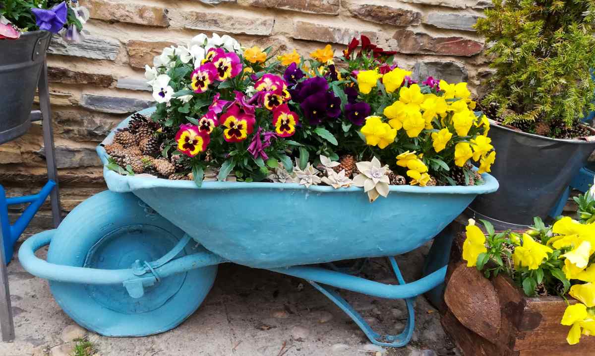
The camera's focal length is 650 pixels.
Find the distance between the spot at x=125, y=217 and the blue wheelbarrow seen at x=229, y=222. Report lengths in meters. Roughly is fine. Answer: 0.28
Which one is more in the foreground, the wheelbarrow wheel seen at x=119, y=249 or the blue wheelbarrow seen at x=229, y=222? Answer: blue wheelbarrow
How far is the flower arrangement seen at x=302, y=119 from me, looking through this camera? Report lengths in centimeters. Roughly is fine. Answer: 139
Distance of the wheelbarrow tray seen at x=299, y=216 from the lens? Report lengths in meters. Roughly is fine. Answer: 1.35
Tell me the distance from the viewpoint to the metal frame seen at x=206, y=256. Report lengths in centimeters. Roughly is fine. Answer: 147
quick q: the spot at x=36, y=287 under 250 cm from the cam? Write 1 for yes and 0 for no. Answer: 1
